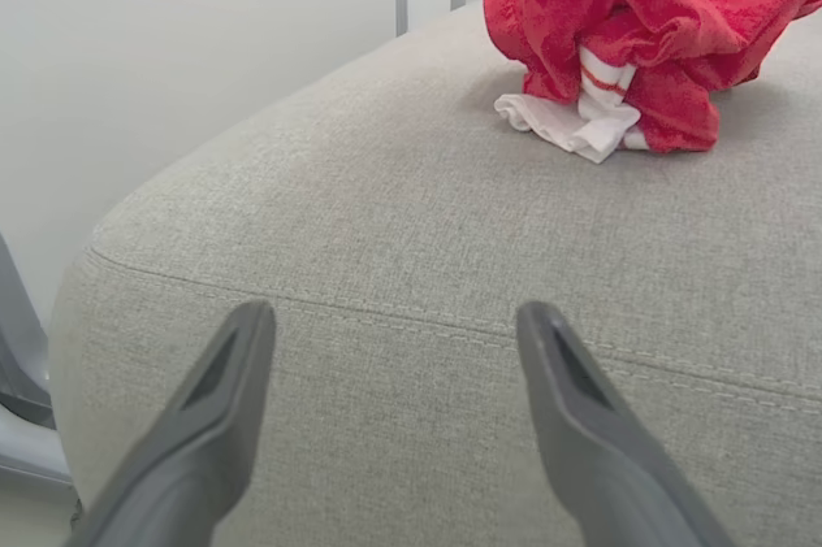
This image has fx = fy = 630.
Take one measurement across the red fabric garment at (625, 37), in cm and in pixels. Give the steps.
Actual span ≈ 14.3 cm
Opposite edges: (496, 45), (784, 28)
Apparent span = sqrt((784 - 496)^2 + (45 - 28)^2) = 289 px
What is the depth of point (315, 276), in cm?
27.4
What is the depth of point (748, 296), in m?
0.232
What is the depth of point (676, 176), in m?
0.292
